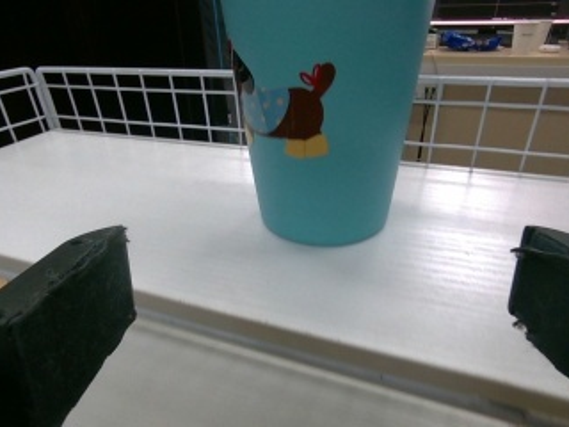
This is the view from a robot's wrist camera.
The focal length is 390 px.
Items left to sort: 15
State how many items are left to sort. 15 items
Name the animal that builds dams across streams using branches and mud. The beaver
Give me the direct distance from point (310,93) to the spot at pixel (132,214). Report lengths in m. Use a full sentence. The straight-line distance between point (310,93) and the spot at pixel (132,214) is 0.115 metres.
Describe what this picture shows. A teal cup with a cartoon animal on it stands on a white surface with a wire railing behind it, between two dark gripper fingers.
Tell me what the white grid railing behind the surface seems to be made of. Coated metal wire
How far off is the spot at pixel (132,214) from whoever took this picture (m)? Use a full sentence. The camera is separated from the spot at pixel (132,214) by 0.192 metres.
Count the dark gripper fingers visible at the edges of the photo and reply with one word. Two
